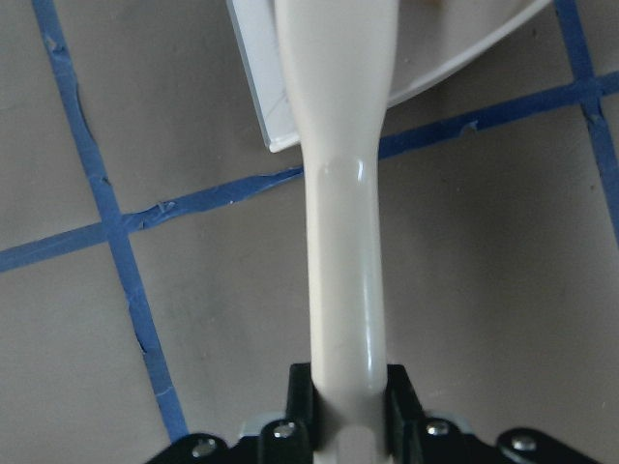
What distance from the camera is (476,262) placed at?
8.49 inches

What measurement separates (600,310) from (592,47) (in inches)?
4.93

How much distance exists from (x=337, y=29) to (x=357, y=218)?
0.06 meters

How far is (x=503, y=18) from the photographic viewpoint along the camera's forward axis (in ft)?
0.69

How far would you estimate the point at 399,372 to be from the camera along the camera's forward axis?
0.15 meters

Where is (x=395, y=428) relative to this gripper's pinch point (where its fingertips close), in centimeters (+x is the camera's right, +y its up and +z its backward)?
(1.2, 0.0, 2.7)

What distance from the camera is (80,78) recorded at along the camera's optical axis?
214 mm

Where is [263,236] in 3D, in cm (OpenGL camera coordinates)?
(-2.3, -0.1, -21.6)

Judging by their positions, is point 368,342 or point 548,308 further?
point 548,308

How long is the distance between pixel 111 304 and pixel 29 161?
79mm

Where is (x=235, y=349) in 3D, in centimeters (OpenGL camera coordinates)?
(-3.7, -5.7, -21.9)

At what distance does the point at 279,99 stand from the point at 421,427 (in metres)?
0.16

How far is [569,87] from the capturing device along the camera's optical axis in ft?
0.69

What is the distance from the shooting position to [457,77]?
212mm

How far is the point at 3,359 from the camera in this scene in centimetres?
22.1

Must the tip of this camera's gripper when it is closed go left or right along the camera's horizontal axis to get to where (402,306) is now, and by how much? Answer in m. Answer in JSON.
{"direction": "right", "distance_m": 0.031}

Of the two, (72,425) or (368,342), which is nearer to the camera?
(368,342)

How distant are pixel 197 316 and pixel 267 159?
0.08 meters

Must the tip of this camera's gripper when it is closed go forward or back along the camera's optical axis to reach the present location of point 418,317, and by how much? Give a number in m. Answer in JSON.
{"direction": "forward", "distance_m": 0.057}

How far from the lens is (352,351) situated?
0.444 ft

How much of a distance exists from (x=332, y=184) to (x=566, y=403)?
173mm

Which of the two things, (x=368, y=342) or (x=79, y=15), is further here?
(x=79, y=15)

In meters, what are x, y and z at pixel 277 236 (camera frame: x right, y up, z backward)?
(-0.017, -0.001, -0.216)

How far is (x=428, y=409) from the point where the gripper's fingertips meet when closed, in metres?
0.08

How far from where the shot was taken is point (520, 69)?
0.21 metres
